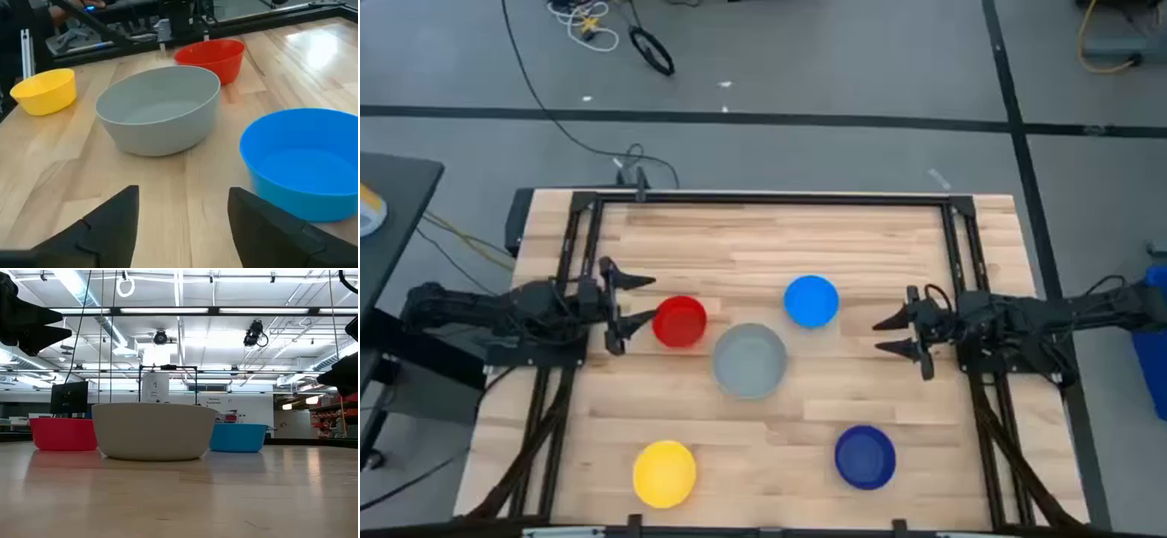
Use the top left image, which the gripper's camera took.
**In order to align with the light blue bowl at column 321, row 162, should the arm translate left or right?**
right

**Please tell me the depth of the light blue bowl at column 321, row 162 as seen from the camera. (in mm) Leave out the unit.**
267

